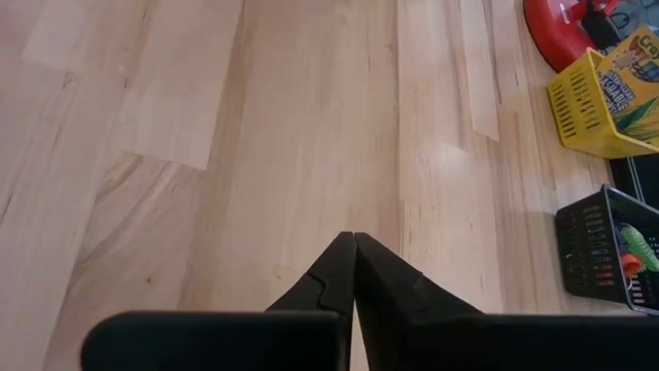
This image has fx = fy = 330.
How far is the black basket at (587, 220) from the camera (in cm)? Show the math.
Physical size ≈ 10.5 cm
Edges: (607, 187), (607, 300)
Apparent size = 300 − 187 = 113 px
Distance = focal length × physical size / apparent size = 330 × 10.5 / 113 = 30.7 cm
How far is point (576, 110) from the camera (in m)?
0.393
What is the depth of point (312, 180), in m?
0.218
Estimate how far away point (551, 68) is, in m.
0.459
